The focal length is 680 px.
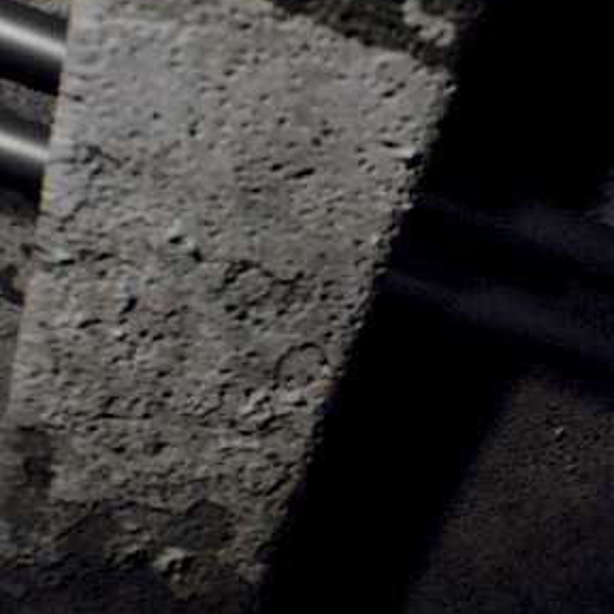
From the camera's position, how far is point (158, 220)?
0.57m

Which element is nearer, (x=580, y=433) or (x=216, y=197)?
(x=216, y=197)

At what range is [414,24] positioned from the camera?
49 cm

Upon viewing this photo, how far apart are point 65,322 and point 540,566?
750 millimetres

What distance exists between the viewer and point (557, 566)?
0.97 m

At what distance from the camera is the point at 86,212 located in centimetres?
58

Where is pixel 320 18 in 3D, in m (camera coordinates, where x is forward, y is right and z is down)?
(0.49, 0.01, -0.21)

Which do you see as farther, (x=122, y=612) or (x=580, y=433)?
(x=580, y=433)

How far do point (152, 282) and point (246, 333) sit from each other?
86 millimetres

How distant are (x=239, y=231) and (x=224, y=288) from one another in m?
0.05

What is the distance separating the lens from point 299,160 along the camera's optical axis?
540mm

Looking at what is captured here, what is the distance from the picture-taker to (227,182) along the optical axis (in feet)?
1.82

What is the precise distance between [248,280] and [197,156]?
0.35 ft

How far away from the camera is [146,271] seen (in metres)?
0.59

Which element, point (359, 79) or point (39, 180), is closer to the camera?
point (359, 79)

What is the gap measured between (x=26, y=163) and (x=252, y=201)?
0.75 ft

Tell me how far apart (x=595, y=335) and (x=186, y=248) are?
41 centimetres

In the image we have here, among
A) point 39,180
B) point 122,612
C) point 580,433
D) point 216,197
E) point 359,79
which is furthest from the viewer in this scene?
point 580,433

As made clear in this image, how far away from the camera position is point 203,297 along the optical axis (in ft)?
1.96

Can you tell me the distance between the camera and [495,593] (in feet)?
3.29

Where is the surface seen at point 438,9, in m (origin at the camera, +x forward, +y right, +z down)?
(0.48, 0.10, -0.21)

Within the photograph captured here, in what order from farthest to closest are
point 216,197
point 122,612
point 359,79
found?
point 122,612 > point 216,197 > point 359,79

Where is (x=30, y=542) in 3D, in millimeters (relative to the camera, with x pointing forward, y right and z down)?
(731, -257, 229)
